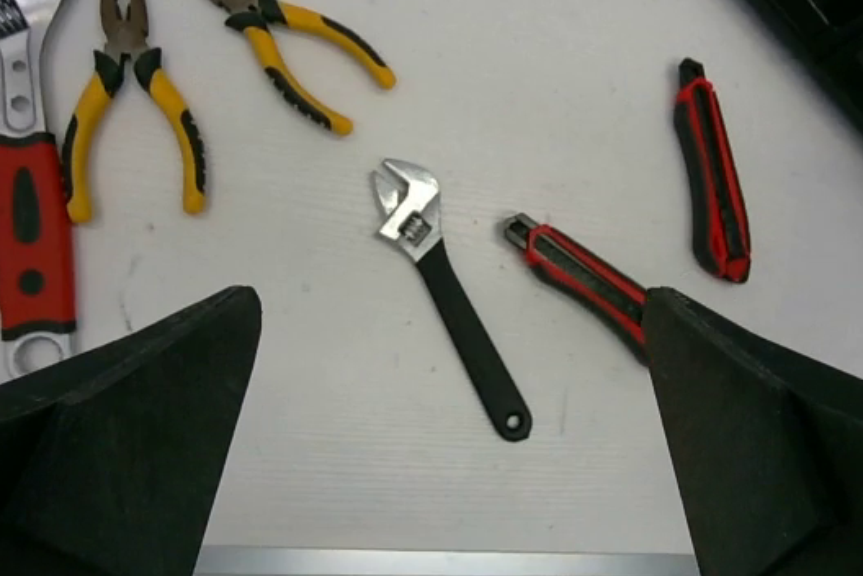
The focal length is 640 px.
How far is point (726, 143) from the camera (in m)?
0.44
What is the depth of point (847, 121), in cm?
49.6
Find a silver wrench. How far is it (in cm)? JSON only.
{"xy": [407, 189], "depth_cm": 38.7}
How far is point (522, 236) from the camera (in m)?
0.40
